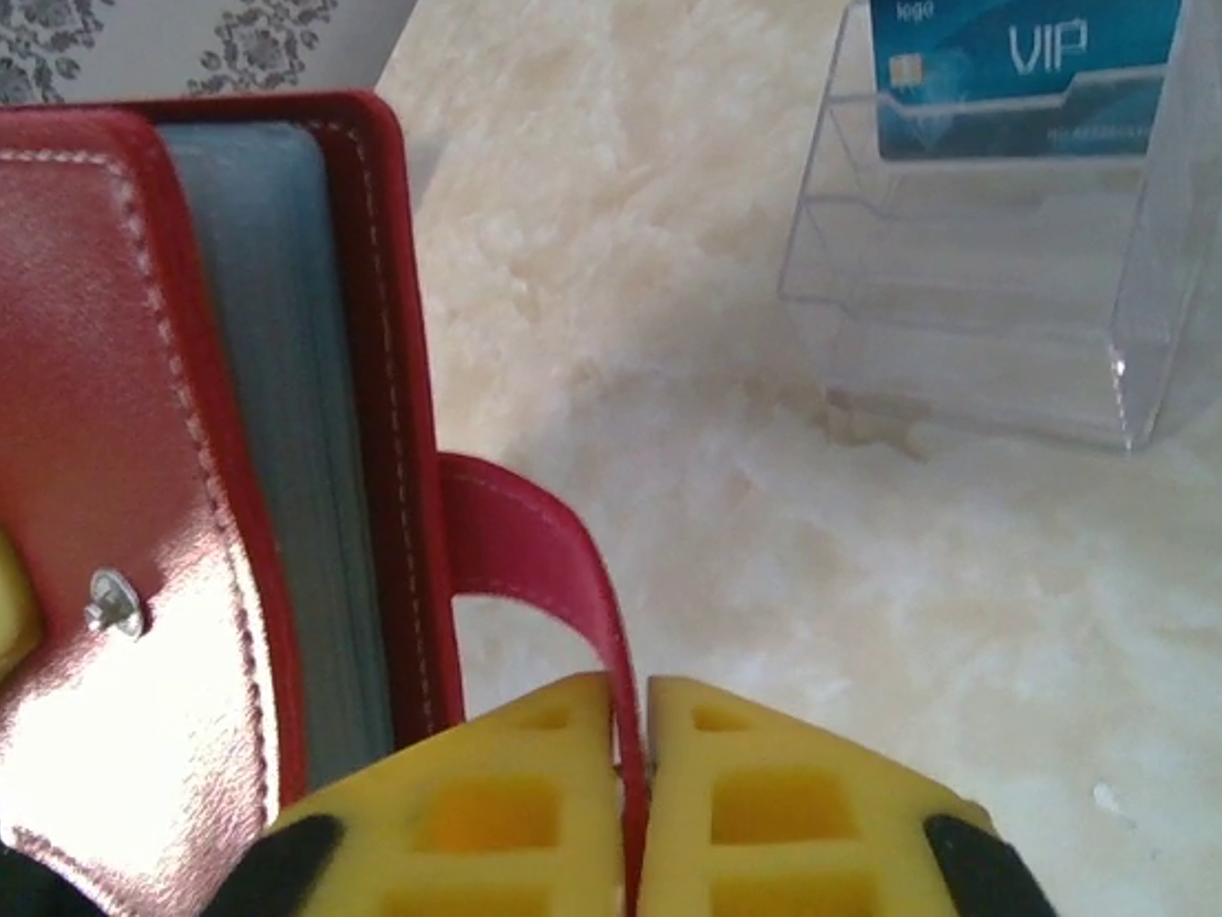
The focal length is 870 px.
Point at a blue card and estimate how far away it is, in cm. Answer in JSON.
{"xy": [1010, 54], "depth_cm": 24.6}
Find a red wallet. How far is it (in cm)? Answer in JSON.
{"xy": [74, 409], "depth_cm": 8.4}
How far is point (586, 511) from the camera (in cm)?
36.6
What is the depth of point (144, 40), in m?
0.627
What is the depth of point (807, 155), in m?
0.358
